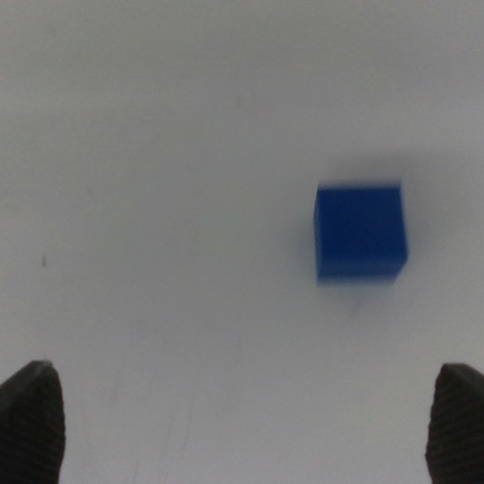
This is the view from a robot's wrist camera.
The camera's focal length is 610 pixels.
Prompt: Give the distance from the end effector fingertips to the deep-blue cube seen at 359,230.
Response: about 10.3 in

